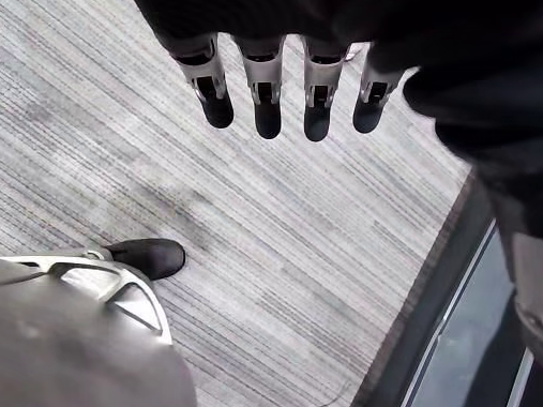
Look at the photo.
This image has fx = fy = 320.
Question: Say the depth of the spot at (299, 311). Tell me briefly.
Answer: Depth: 59.9 centimeters.

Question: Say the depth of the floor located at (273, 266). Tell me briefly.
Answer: Depth: 60.1 centimeters.

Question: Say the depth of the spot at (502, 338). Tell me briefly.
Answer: Depth: 54.0 centimeters.

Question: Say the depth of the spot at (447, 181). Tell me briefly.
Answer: Depth: 71.1 centimeters.

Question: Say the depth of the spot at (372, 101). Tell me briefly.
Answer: Depth: 14.7 centimeters.

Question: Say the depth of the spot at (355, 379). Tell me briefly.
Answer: Depth: 59.8 centimeters.

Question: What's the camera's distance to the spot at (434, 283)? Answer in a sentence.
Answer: The camera is 62.4 centimeters from the spot at (434, 283).

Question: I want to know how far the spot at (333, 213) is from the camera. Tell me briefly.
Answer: Around 63.9 centimeters.

